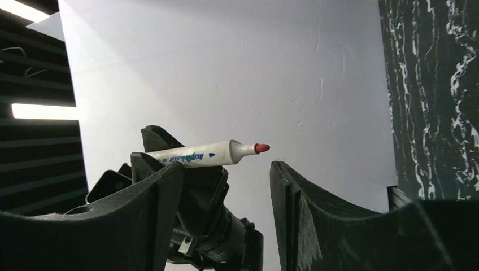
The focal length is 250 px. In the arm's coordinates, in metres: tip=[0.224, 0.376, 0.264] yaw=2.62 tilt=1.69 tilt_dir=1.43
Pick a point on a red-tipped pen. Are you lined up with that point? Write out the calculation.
Red-tipped pen: at (197, 156)
Spot straight below the gripper: (226, 166)
Gap right in the image ≈ -0.018 m
Gap up in the image ≈ -0.003 m
Image right, in the arm's axes = (cos(yaw), sin(yaw)) = (cos(2.62), sin(2.62)) = (-0.867, 0.498)
Image up, in the arm's axes = (-sin(yaw), cos(yaw)) = (-0.498, -0.867)
Move = gap right * image right + gap up * image up = -0.018 * (-0.867, 0.498) + (-0.003) * (-0.498, -0.867) = (0.017, -0.006) m
Target = tip + move = (0.224, 0.376) + (0.017, -0.006) = (0.241, 0.370) m
Distance to move = sqrt(0.017^2 + (-0.006)^2) = 0.018 m
Lined up (within 0.02 m)? 0.018 < 0.02, so yes
